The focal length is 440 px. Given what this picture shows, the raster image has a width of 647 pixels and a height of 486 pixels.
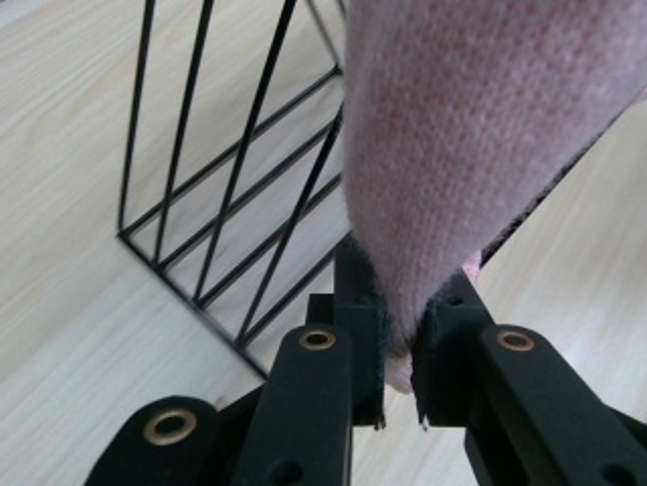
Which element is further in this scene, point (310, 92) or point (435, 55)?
point (310, 92)

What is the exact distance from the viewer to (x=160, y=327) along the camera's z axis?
0.793 feet

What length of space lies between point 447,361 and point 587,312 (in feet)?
0.742

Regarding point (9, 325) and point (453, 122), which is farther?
point (9, 325)

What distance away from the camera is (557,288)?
264 millimetres

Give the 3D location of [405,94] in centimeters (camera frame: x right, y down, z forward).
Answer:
(1.2, -2.2, 6.5)

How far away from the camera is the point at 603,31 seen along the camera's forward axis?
0.167 ft

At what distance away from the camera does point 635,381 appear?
24.2cm

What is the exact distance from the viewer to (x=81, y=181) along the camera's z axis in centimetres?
27.9

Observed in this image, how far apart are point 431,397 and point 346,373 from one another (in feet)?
0.088

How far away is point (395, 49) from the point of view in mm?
63

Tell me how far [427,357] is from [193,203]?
22.4cm

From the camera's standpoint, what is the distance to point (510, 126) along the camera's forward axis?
0.060 m

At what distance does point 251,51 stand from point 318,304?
290 millimetres

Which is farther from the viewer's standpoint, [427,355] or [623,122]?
[623,122]

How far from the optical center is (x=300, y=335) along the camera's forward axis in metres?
0.075

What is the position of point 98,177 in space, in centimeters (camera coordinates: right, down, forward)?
(-14.0, -4.1, 28.1)
